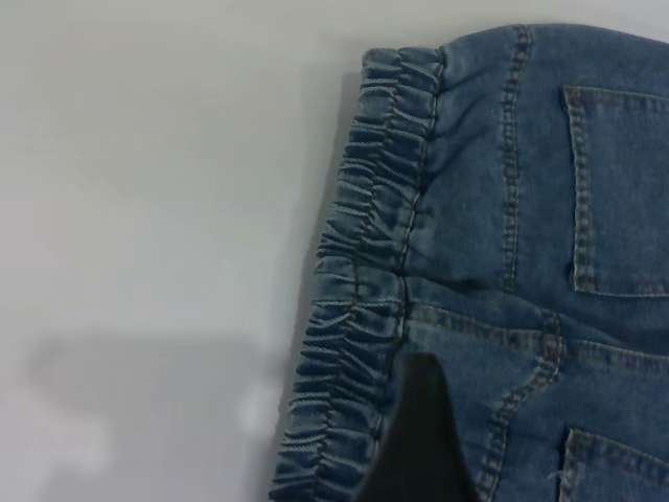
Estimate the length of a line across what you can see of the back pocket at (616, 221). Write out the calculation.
Actual size ≈ 11.7 cm
Edges: (616, 91), (616, 295)
Size in pixels = 295 − 91 = 204 px
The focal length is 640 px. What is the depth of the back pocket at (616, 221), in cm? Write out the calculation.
Depth = focal length × actual size / size in pixels = 640 × 11.7 / 204 = 36.7 cm
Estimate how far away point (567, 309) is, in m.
0.329
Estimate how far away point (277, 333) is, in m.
0.293
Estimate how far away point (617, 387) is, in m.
0.302
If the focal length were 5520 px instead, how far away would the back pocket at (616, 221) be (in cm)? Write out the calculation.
Depth = focal length × actual size / size in pixels = 5520 × 11.7 / 204 = 316.6 cm
